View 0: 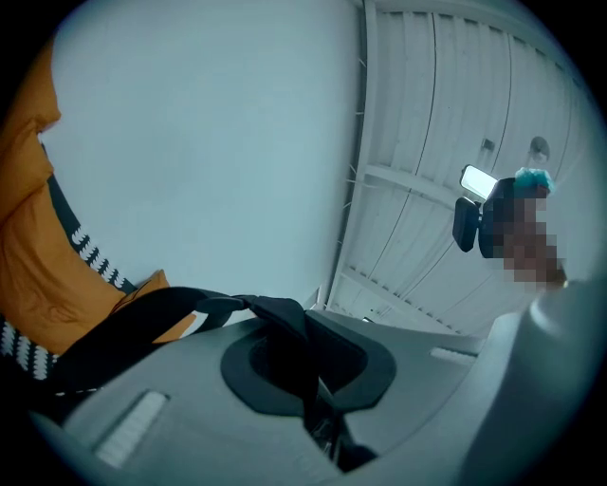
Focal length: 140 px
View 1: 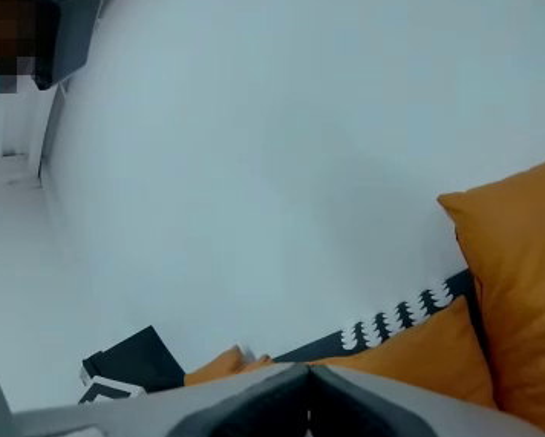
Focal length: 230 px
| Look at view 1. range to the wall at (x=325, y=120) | 0.60 m |
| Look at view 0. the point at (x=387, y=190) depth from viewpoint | 1.73 m |
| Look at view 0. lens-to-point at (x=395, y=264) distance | 2.22 m |
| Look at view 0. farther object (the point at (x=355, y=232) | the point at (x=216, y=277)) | the point at (x=355, y=232) |
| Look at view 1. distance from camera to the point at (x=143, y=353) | 1.09 m |
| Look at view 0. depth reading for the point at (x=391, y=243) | 2.10 m |
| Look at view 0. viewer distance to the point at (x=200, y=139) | 0.51 m |
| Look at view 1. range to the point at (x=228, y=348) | 0.91 m |
